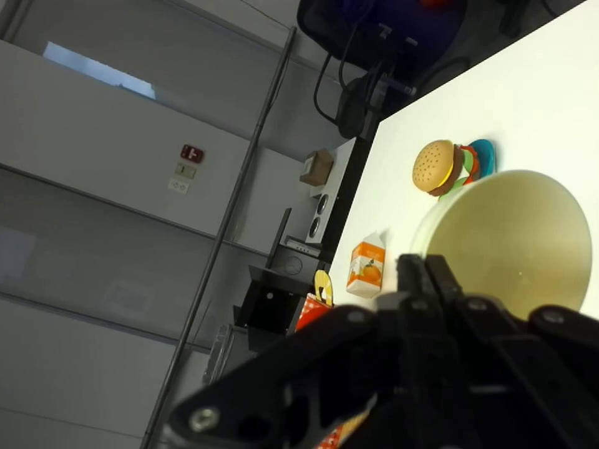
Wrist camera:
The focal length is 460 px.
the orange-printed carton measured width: 5.2 cm
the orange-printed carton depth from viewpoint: 69.0 cm
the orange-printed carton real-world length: 9.8 cm
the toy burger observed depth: 53.2 cm
